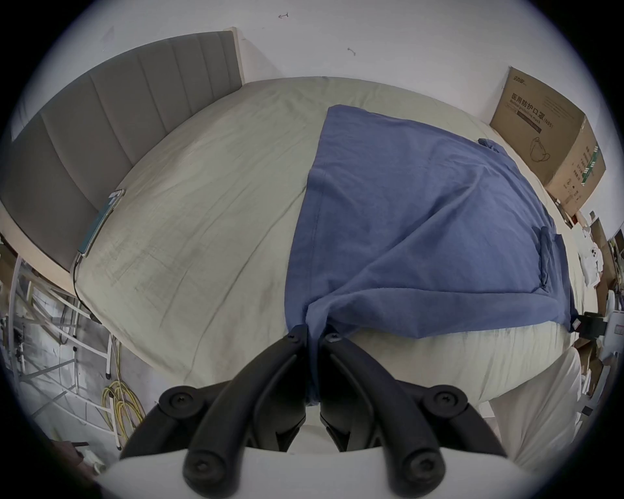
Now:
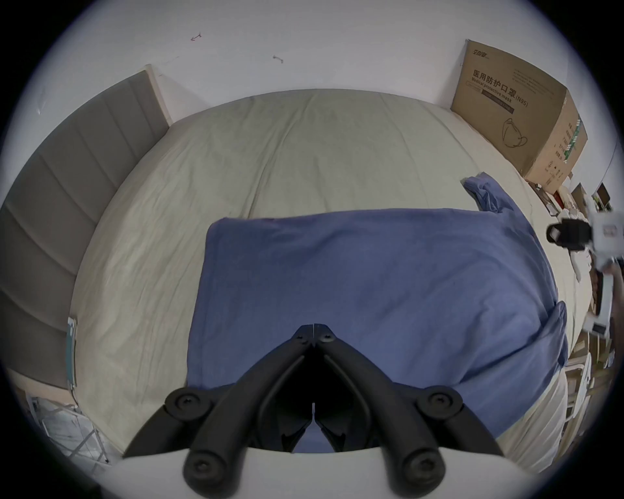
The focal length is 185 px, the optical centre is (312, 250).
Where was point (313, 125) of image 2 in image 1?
[384, 102]
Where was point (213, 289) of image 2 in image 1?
[326, 152]
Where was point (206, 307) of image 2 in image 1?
[320, 159]
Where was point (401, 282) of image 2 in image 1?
[455, 181]
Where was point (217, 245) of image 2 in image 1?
[327, 135]
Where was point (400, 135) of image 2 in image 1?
[448, 124]
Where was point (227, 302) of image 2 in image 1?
[340, 159]
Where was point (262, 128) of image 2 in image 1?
[344, 94]
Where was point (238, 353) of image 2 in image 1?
[350, 183]
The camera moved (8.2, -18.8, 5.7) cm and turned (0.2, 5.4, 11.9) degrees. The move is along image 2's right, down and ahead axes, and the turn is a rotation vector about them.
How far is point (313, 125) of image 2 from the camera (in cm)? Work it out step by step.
In image 1: (384, 102)
Lens distortion: too large to triangulate
Depth by eye ≈ 38.0 cm
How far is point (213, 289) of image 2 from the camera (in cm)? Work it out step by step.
In image 1: (326, 152)
Lens distortion: too large to triangulate
Depth by eye ≈ 19.1 cm
